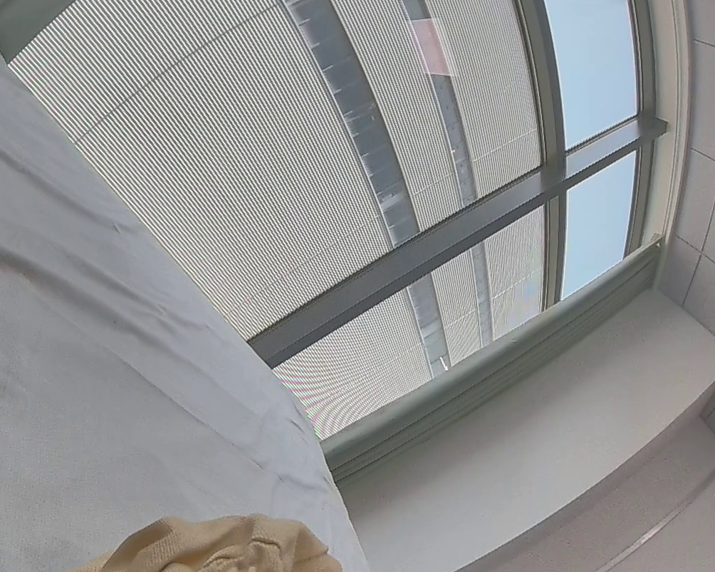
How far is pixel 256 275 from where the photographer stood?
1.422 metres

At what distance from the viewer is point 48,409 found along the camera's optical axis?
249 mm

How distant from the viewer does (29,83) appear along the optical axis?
2.410 ft

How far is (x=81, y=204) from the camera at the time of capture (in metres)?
0.606

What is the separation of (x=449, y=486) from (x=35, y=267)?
2.173m

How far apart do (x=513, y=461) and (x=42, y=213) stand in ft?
7.647

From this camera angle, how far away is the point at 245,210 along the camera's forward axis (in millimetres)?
1272

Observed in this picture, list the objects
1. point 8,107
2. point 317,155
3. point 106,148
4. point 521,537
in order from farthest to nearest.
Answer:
point 521,537 → point 317,155 → point 106,148 → point 8,107

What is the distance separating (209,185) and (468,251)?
1150mm

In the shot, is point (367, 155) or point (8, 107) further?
point (367, 155)

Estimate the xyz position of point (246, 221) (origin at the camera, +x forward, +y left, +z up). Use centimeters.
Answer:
(129.6, 38.2, 23.8)

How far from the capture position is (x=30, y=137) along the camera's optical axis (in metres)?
0.533

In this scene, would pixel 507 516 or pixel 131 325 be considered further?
pixel 507 516

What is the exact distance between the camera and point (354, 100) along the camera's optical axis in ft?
4.180

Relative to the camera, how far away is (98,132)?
90.7cm

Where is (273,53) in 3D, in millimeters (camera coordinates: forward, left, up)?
(1075, 215, 725)

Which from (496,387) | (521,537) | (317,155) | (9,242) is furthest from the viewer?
(496,387)

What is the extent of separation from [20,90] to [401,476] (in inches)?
93.60

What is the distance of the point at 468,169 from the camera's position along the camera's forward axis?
1.658m

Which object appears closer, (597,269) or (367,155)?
(367,155)

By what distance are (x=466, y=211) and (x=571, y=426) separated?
1.387 m

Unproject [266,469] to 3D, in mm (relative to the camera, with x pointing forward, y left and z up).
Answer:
(707, 185, -387)

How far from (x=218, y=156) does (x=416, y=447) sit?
1.894 metres
